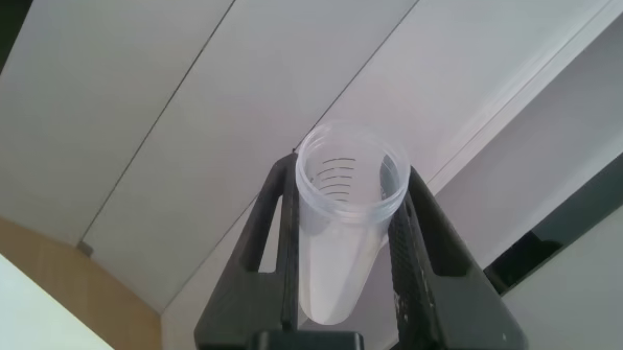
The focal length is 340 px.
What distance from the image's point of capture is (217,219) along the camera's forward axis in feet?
3.670

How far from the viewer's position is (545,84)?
2.063 feet

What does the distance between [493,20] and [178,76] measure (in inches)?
33.21

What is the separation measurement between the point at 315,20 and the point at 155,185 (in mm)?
726

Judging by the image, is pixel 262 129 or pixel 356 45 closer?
pixel 356 45

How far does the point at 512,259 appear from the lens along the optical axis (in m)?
1.123

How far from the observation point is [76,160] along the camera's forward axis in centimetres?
109.5

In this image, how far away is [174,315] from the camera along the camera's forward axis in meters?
1.203

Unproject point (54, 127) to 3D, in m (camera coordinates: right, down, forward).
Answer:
(-0.788, -0.144, 1.041)

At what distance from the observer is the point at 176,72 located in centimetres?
101.6

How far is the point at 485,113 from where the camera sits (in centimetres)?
66.8

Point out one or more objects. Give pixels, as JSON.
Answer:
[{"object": "clear graduated tube", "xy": [341, 241]}]

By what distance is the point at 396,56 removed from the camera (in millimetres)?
887

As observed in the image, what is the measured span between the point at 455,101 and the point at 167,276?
1.085m

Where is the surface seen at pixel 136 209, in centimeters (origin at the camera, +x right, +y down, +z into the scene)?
(-60.1, 11.9, 116.2)

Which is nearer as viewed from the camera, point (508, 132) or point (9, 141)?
point (508, 132)

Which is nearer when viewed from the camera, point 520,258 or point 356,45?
point 356,45

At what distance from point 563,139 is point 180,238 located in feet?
3.758
